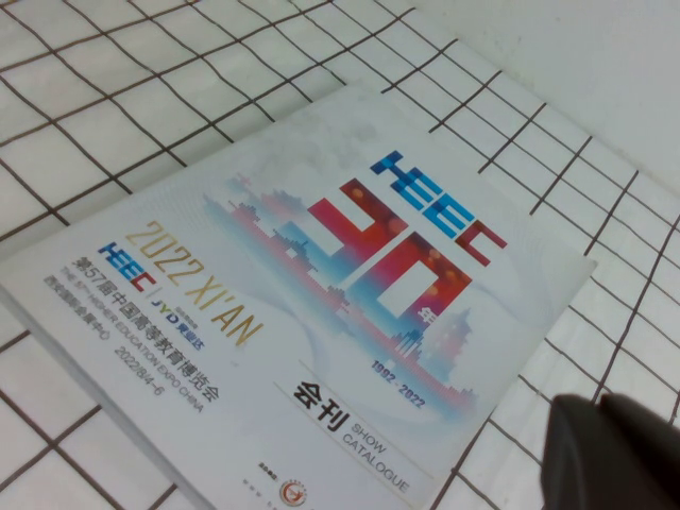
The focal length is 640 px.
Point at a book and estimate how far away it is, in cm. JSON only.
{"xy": [309, 308], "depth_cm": 34.4}
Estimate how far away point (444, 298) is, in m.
0.385
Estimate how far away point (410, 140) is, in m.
0.458
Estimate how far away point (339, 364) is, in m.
0.332
